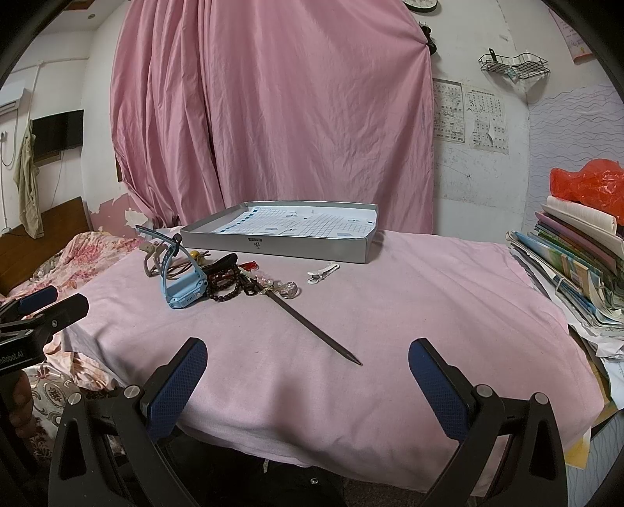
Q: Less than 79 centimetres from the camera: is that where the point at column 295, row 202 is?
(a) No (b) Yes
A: (b)
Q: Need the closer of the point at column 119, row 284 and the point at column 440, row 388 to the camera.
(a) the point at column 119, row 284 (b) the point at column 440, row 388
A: (b)
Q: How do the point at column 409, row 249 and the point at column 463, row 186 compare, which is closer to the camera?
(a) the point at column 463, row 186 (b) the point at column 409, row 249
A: (b)
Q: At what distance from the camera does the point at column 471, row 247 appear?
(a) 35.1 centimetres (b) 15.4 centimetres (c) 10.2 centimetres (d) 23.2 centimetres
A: (a)
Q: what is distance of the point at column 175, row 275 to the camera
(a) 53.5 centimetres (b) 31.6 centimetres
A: (b)
